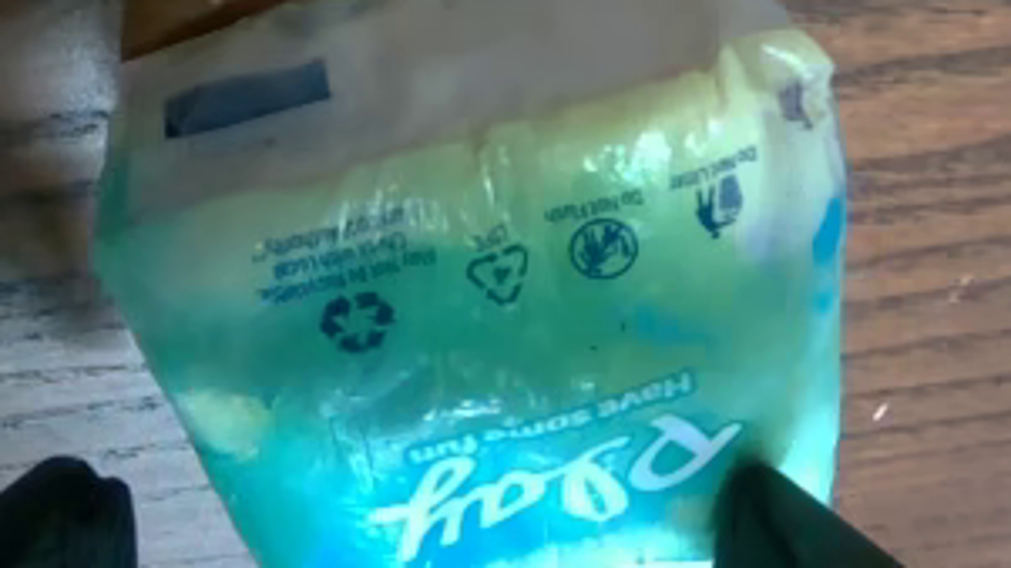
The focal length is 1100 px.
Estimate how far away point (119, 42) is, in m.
0.089
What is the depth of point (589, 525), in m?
0.091
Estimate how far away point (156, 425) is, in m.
0.114
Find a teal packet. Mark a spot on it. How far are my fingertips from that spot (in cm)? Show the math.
Where the fingertips would meet: pixel (402, 520), depth ~ 9.5 cm
Teal packet: pixel (471, 196), depth ~ 7.5 cm
Forward = object depth - fingertip depth = 7.5 - 9.5 = -2.0 cm
Right of the fingertips ~ 0.5 cm
Down from the fingertips ~ -2.9 cm
Straight-line distance = sqrt(forward**2 + right**2 + down**2) = sqrt((-2.0)**2 + 0.5**2 + (-2.9)**2) = 3.6 cm
